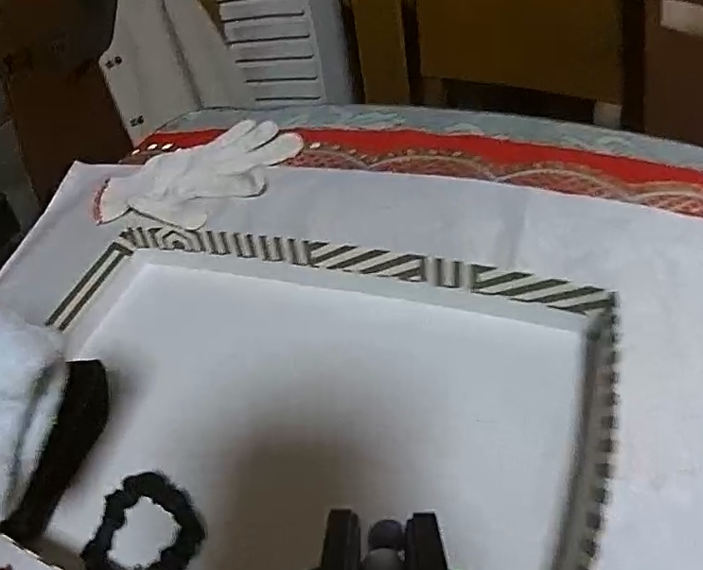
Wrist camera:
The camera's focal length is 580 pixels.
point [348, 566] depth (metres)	0.092
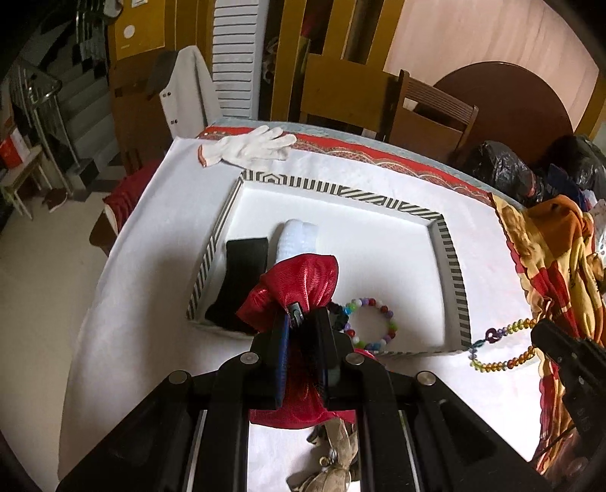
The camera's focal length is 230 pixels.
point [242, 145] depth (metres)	0.399
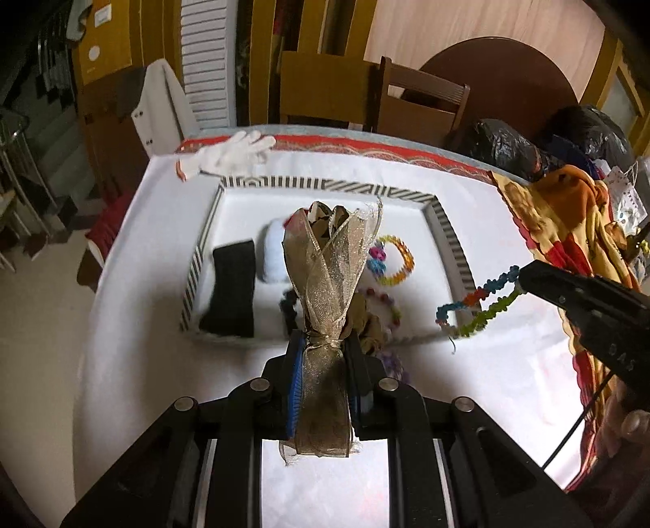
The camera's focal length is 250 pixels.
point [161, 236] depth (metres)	0.293
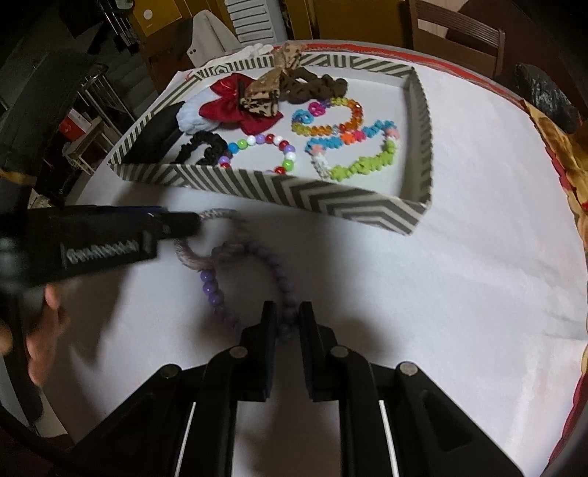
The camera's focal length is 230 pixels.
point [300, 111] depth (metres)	0.195
